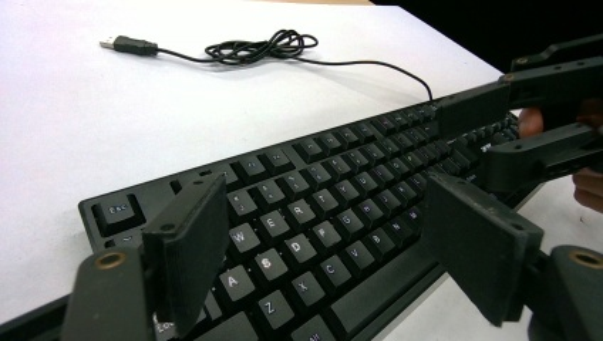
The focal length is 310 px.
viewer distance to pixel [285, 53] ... 13 inches
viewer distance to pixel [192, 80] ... 11 inches
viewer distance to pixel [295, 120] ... 11 inches
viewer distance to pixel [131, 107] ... 9 inches
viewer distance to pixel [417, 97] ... 15 inches
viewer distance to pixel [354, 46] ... 17 inches
